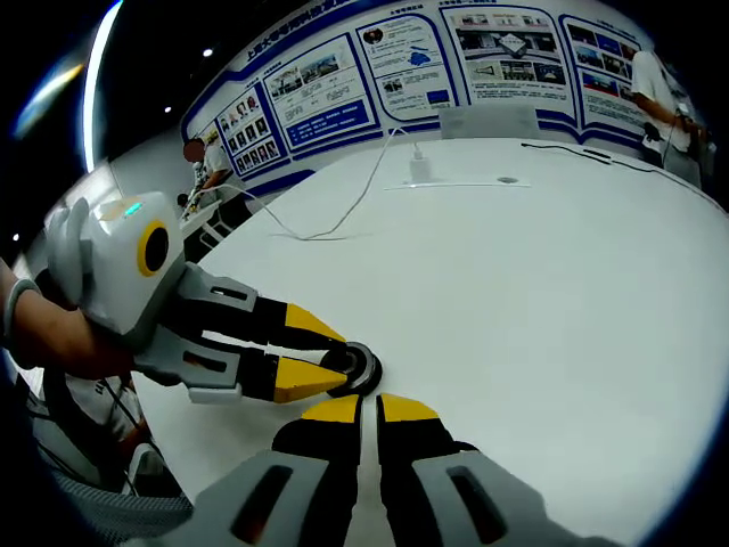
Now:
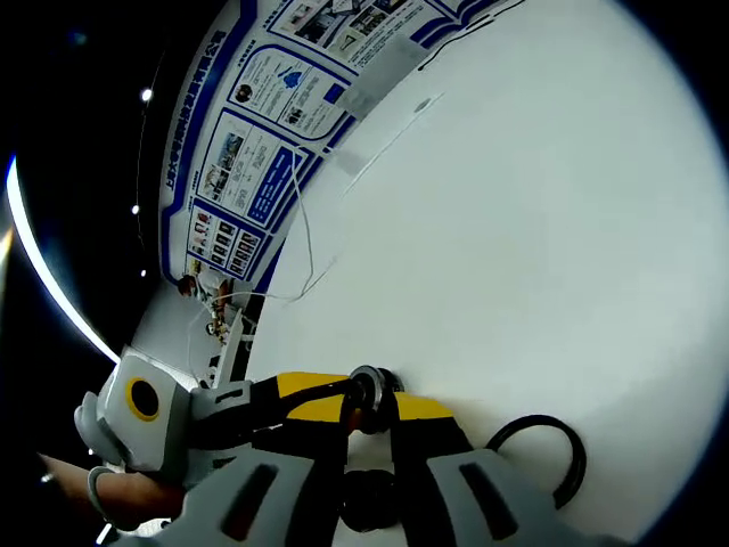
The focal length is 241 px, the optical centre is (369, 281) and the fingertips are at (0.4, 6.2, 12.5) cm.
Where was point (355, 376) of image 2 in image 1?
[351, 347]
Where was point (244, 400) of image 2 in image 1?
[246, 307]
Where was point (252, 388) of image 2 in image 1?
[257, 299]
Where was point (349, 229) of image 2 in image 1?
[390, 224]
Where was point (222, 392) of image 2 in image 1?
[221, 285]
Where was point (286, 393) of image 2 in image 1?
[291, 325]
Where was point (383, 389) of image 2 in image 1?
[372, 373]
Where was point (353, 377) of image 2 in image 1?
[349, 346]
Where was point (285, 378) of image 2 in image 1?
[294, 310]
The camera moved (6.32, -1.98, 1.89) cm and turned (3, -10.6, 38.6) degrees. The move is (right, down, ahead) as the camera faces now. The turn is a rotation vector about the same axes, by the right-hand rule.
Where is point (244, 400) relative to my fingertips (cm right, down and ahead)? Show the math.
In image 1: (246, 307)
Lens distortion: too large to triangulate
Estimated depth ≈ 13.1 cm
Right of the camera ≈ -8.3 cm
Down from the camera ≈ 8.0 cm
Offset = (right, down, depth) - fingertips = (-8.3, 8.0, 13.1) - (0.4, 6.2, 12.5) = (-8.7, 1.8, 0.6) cm
Between the fingers? no
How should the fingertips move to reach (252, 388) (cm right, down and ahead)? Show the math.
In image 1: (257, 299)
Lens distortion: too large to triangulate
Estimated depth ≈ 14.0 cm
Right of the camera ≈ -8.0 cm
Down from the camera ≈ 7.3 cm
Offset = (right, down, depth) - fingertips = (-8.0, 7.3, 14.0) - (0.4, 6.2, 12.5) = (-8.4, 1.1, 1.5) cm
Between the fingers? no
